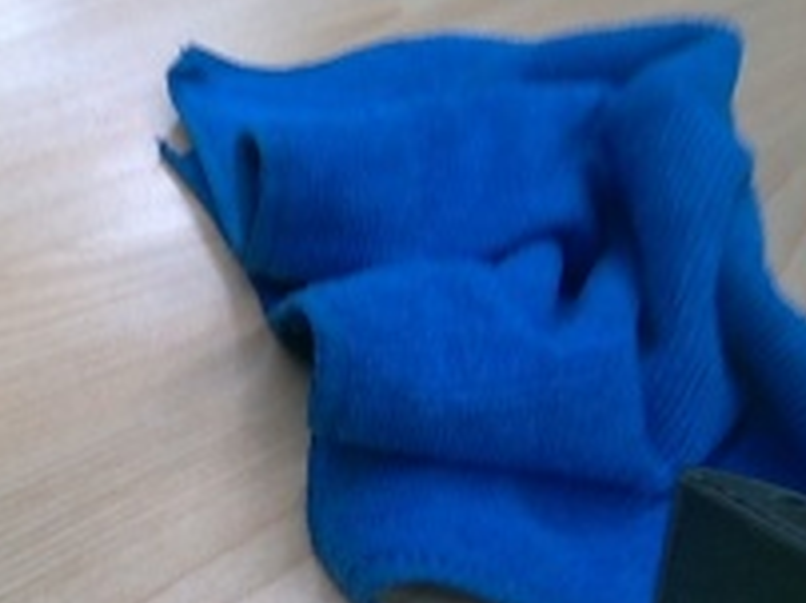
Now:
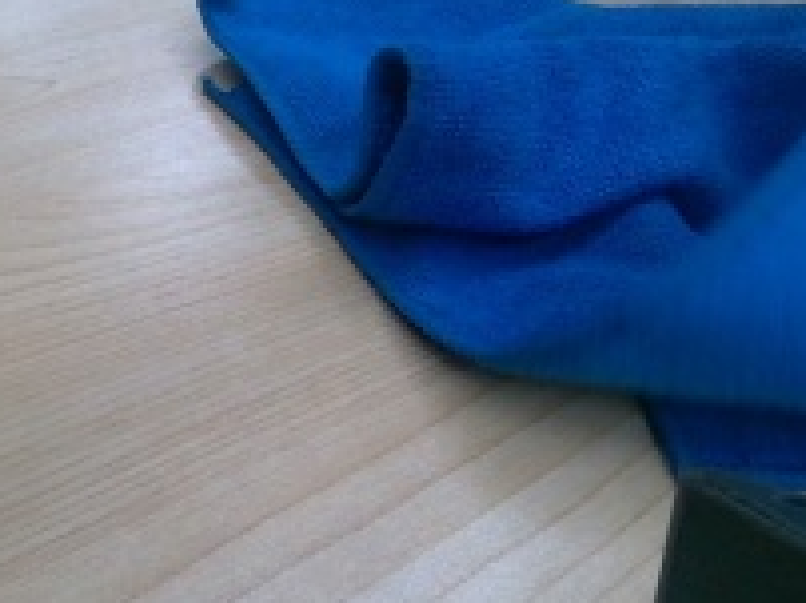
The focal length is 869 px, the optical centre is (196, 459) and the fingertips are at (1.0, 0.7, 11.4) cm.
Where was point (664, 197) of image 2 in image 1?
[551, 242]
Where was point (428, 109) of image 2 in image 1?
[286, 183]
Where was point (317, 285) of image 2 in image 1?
[233, 346]
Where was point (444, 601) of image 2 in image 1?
out of view
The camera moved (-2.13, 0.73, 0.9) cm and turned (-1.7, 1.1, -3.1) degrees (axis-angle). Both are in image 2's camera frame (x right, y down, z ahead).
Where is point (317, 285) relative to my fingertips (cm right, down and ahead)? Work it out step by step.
Match in image 1: (233, 346)
Lens distortion: small
With the camera's turn undone = (233, 346) rotated by (1.7, -1.1, 3.1) degrees = (223, 321)
Disparity in x = 223 - 317 = -94 px
Pixels from centre = 223 - 196 = 27 px
Depth = (focal length × move right - pixels from centre × move ahead) / disparity = (869 × (-2.13) - 27 × 0.9) / (-94) = (-1850.97 - 24.3) / (-94) = -1875.27 / (-94) = 19.9 cm
Right of the camera = (x - centre x) × depth / focal length = (317 - 196) × 19.9 / 869 = 2.8 cm
Down from the camera = (y - centre y) × depth / focal length = (285 - 459) × 19.9 / 869 = -4.0 cm
Offset = (right, down, depth) - fingertips = (2.8, -4.0, 19.9) - (1.0, 0.7, 11.4) = (1.8, -4.7, 8.5) cm
Would the fingertips close on that exact spot? no
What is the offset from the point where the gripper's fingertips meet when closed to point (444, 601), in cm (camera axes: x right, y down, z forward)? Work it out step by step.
Match in image 1: out of view, so can't triangulate
Depth by eye ≈ 15.8 cm
Right of the camera = (x - centre x) × depth / focal length = (444 - 196) × 15.8 / 869 = 4.5 cm
Down from the camera = (y - centre y) × depth / focal length = (601 - 459) × 15.8 / 869 = 2.6 cm
Offset = (right, down, depth) - fingertips = (4.5, 2.6, 15.8) - (1.0, 0.7, 11.4) = (3.5, 1.9, 4.4) cm
Would the fingertips close on that exact spot? no
